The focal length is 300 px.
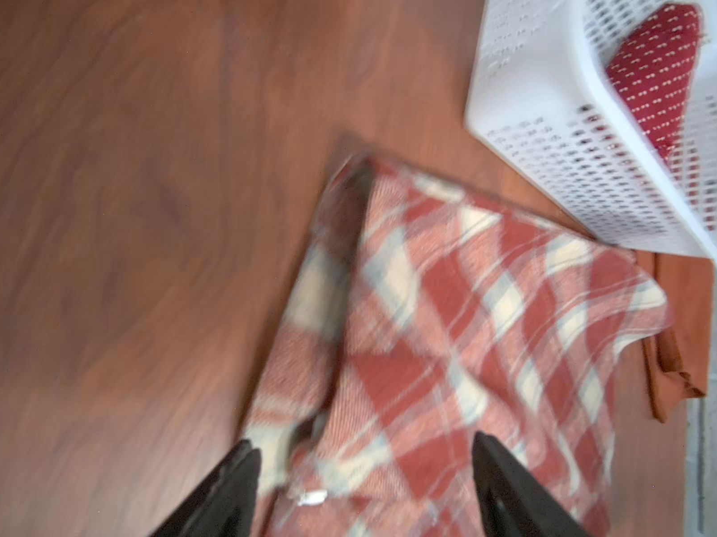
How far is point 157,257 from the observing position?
0.146m

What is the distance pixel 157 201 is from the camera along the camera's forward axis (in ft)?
0.482

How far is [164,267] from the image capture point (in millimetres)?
147

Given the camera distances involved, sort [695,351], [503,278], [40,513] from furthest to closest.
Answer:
[695,351]
[503,278]
[40,513]

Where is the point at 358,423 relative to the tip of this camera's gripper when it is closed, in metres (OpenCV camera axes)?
(-0.004, 0.029, 0.072)

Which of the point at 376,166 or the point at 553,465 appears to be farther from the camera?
the point at 553,465

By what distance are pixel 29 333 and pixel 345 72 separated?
20.4 cm

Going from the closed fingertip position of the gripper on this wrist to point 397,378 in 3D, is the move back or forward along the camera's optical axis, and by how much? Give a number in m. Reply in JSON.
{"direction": "forward", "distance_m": 0.085}

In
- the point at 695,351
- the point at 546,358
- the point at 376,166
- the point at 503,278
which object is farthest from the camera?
the point at 695,351

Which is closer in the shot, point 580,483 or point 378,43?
point 378,43

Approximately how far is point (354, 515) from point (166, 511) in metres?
0.102

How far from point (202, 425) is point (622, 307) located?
0.391 metres

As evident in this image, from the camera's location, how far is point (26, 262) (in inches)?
4.91

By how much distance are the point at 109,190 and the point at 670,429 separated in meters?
0.791

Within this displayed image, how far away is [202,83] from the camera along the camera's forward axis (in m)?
0.159

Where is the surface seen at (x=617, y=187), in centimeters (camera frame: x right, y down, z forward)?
(20.4, -5.9, 22.9)

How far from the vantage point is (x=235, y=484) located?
76 millimetres

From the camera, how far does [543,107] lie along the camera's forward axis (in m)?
0.184

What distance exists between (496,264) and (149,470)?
0.252m

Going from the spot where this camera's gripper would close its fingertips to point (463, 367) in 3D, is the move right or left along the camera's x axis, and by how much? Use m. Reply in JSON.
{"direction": "right", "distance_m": 0.073}

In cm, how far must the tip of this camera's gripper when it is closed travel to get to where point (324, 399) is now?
9.1

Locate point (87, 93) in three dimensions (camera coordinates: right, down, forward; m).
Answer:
(-0.117, -0.071, 0.136)

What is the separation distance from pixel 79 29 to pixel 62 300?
109 mm

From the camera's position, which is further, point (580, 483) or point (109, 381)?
point (580, 483)

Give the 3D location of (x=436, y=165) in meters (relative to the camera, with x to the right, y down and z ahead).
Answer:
(0.062, -0.075, 0.235)

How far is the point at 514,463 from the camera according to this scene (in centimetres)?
7.4

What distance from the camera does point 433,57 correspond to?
239 millimetres
